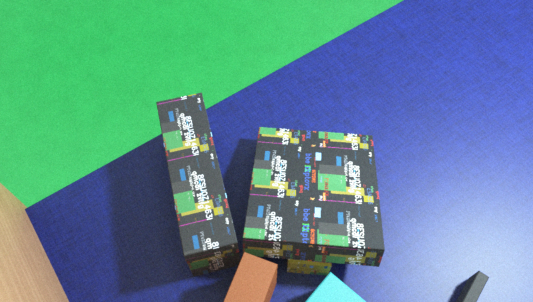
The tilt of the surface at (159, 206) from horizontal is 0 degrees.
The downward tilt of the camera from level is 60 degrees.
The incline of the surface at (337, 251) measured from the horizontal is 74 degrees.
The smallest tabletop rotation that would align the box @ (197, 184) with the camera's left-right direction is 75 degrees.
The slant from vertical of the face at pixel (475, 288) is 90 degrees.
